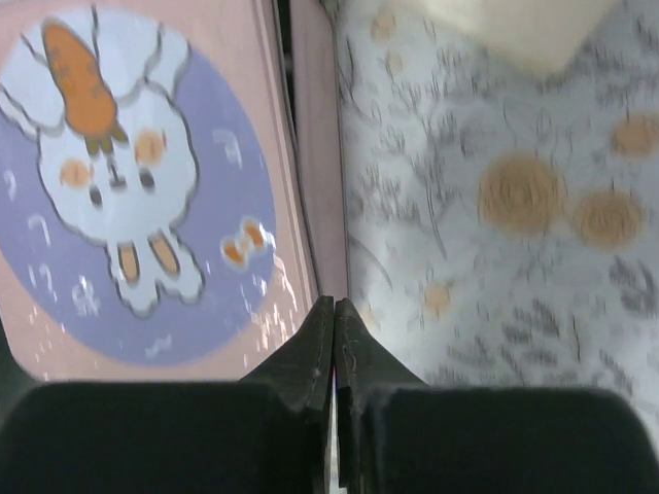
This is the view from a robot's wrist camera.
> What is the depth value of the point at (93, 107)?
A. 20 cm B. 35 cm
A
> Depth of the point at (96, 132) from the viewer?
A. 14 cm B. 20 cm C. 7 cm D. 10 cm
B
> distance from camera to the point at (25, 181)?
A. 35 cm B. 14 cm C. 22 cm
C
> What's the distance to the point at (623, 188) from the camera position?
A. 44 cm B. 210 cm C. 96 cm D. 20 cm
D
